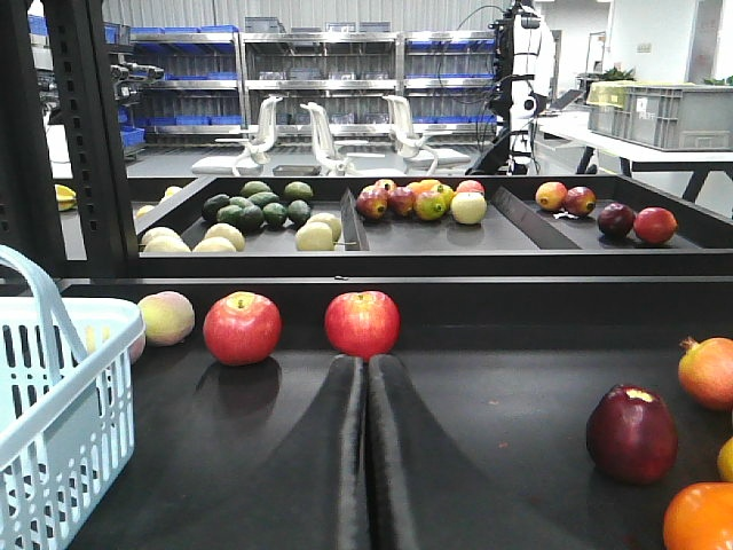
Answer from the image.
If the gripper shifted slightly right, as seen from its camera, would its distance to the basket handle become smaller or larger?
larger
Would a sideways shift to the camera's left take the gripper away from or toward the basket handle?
toward
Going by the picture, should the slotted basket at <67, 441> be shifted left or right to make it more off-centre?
left
